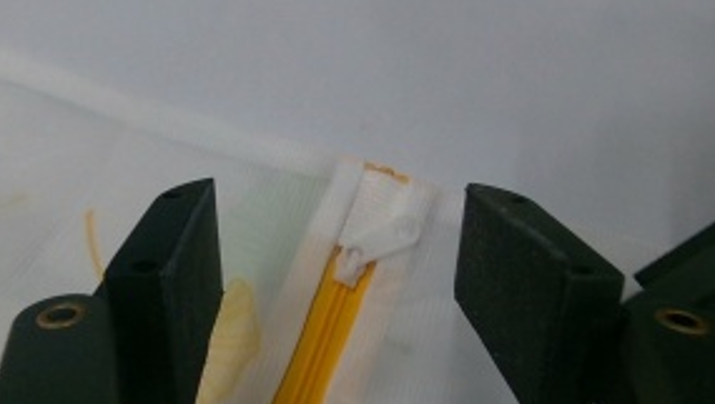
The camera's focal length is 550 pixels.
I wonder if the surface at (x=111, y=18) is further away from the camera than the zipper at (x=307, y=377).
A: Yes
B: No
A: Yes
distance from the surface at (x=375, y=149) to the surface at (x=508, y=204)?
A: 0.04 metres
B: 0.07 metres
B: 0.07 metres
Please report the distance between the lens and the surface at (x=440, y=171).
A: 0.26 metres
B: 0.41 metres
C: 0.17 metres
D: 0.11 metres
C: 0.17 metres
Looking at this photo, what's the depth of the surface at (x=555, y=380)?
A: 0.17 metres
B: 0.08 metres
B: 0.08 metres
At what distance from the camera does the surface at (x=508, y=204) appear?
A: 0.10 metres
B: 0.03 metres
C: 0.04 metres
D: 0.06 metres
A: 0.10 metres
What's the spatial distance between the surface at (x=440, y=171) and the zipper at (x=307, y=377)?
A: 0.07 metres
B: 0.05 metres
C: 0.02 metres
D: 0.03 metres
A: 0.07 metres
